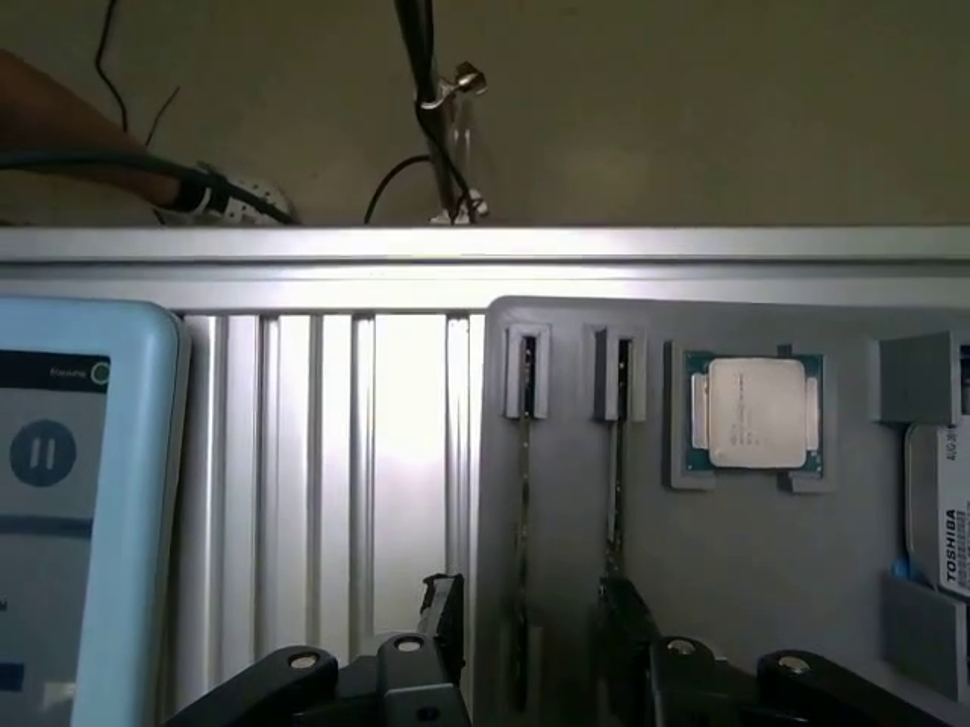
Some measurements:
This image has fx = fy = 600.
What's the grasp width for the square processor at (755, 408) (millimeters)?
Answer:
50 mm
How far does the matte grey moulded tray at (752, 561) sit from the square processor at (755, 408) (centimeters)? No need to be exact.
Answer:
6 cm
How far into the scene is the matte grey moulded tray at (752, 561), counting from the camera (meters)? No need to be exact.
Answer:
0.24 m
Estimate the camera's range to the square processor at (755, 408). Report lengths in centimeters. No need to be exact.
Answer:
23 cm
